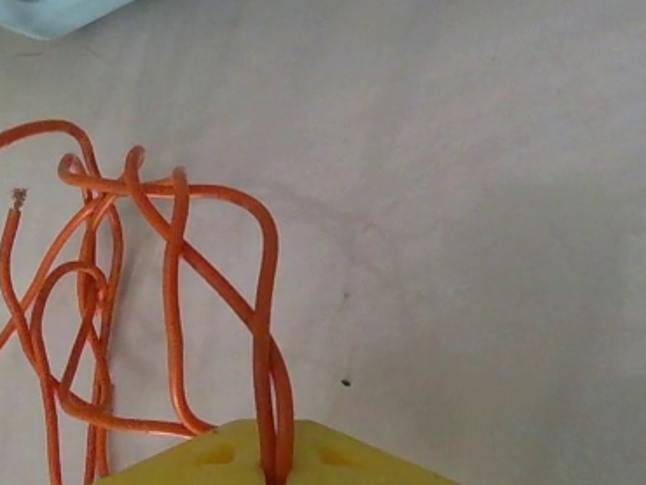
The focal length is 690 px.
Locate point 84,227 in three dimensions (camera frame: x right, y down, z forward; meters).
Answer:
(-0.048, -0.003, 0.136)

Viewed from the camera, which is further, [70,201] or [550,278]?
[70,201]

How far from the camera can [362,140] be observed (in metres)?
0.122

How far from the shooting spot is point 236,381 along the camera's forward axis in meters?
0.128

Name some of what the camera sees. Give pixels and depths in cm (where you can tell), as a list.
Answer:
- white desk [554,231]: 11.4 cm
- thin orange-red wire [262,339]

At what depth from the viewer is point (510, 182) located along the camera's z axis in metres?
0.115

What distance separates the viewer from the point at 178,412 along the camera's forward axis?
0.415 feet

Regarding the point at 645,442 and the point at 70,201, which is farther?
the point at 70,201

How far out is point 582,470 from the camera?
11.3 centimetres

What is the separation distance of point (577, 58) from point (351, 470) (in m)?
0.075

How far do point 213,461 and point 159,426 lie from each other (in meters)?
0.053

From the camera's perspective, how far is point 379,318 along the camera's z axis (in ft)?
0.397

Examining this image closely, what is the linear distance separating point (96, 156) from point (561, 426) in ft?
0.324

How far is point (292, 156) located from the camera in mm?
125

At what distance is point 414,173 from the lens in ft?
0.392

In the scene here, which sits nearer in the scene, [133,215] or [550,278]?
[550,278]

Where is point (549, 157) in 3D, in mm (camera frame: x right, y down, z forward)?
(37, -14, 114)

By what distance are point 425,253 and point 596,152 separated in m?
0.032
